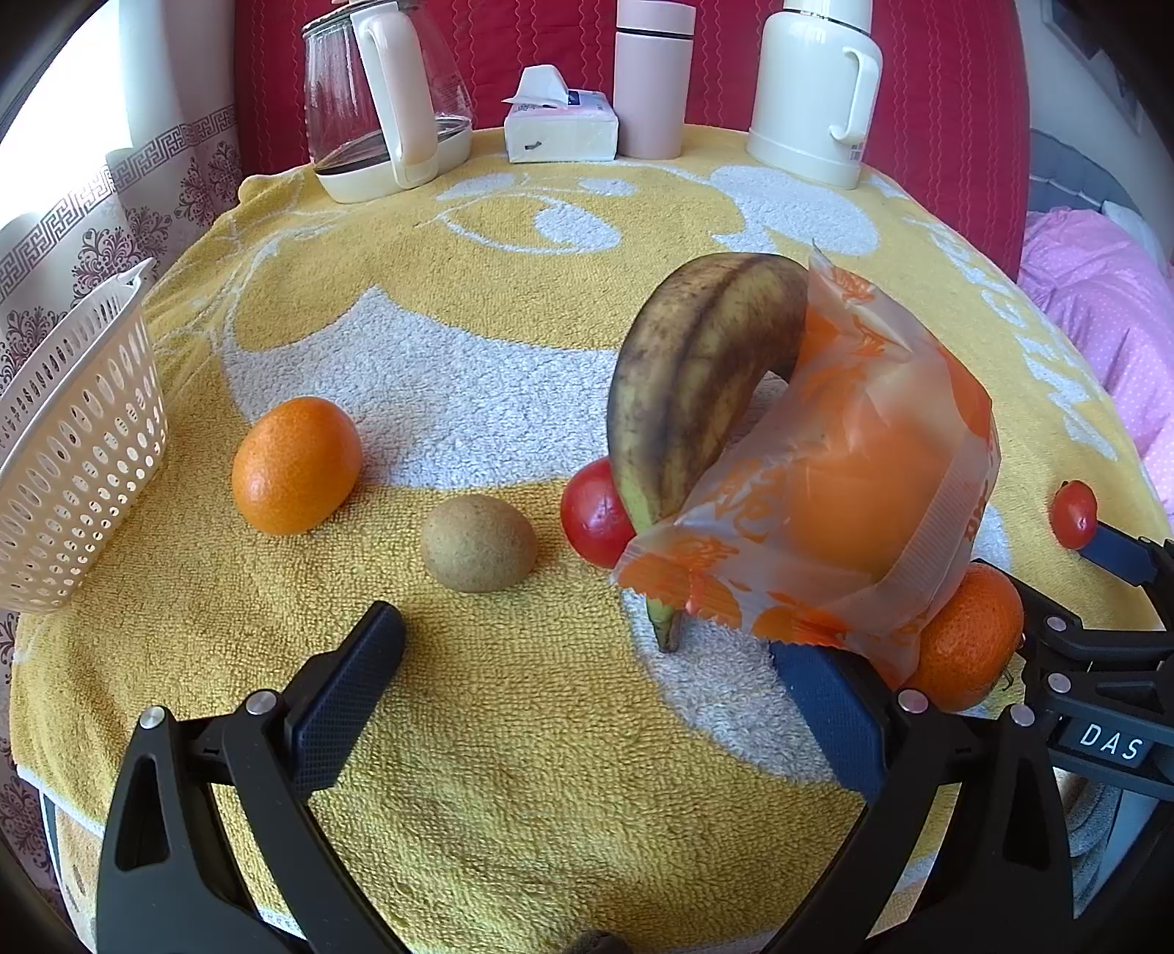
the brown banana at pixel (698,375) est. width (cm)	3
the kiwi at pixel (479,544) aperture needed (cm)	3
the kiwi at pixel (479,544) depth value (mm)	101
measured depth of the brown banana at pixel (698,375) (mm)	82
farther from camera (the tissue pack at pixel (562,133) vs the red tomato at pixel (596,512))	tissue pack
